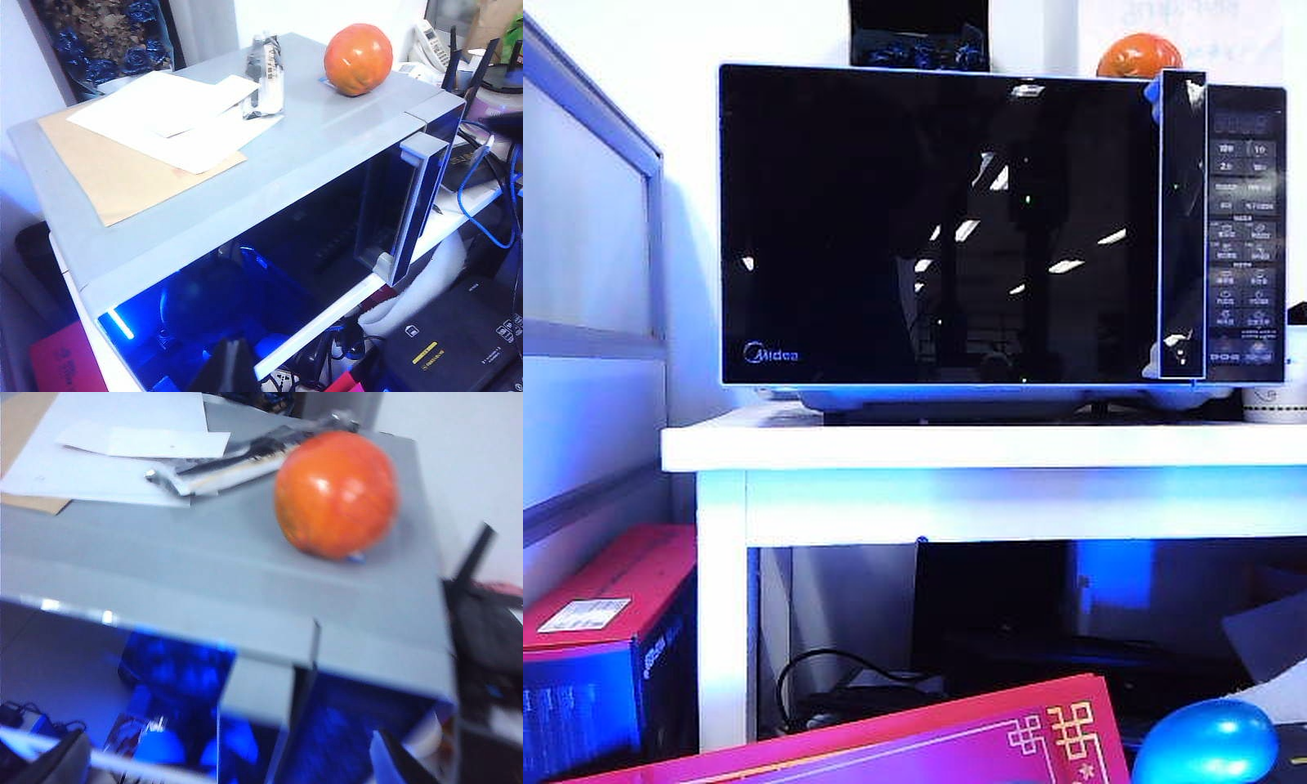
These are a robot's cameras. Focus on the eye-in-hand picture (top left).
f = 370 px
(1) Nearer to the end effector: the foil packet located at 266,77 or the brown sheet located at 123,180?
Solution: The brown sheet, it's closer.
